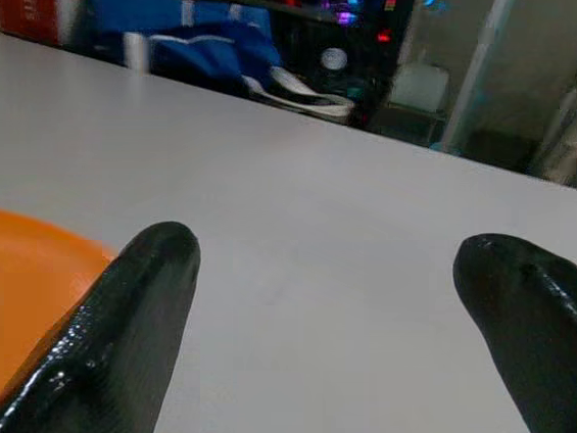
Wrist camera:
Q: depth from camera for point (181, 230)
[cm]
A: Roughly 9.6 centimetres.
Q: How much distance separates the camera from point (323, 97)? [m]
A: I'd estimate 0.755 metres.
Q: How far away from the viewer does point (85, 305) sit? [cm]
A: Close to 6.6 centimetres.
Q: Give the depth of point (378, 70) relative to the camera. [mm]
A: It's about 1034 millimetres away.
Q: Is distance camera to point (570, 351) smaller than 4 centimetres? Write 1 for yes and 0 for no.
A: 0
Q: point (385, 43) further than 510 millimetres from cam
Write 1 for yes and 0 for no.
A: 1
